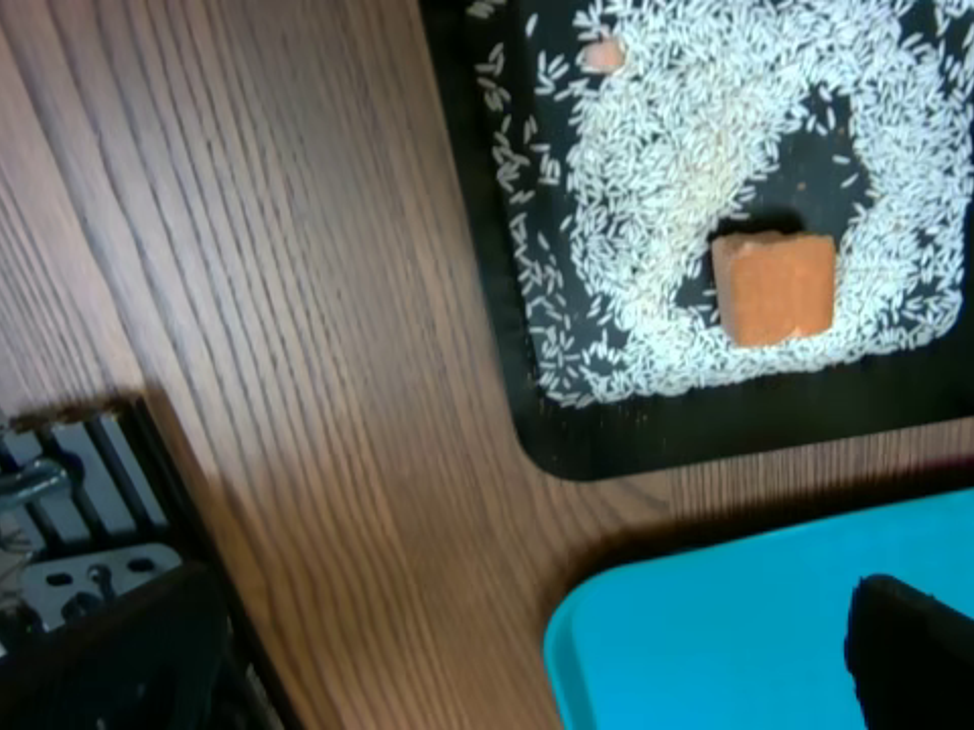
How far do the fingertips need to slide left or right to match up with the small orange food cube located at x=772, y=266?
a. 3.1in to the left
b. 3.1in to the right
b.

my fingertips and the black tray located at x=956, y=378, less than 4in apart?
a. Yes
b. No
b.

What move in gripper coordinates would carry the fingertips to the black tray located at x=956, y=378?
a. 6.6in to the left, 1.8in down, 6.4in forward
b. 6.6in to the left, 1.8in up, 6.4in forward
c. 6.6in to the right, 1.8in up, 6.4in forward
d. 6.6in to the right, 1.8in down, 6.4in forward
d.

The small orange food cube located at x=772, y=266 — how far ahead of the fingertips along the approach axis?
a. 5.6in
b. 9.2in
a.

